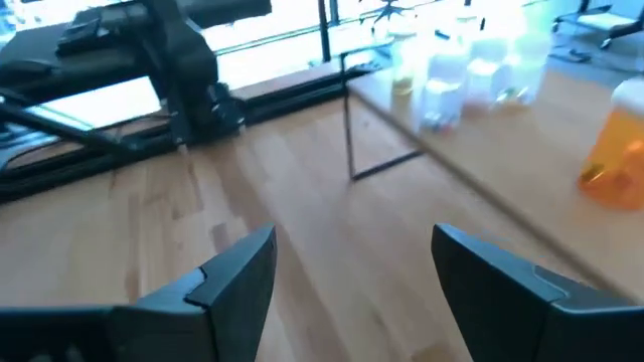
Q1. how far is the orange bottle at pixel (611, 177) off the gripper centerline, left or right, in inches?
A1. From here, 6.5 in right.

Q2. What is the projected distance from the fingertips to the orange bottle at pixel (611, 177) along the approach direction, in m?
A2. Looks like 0.092 m.

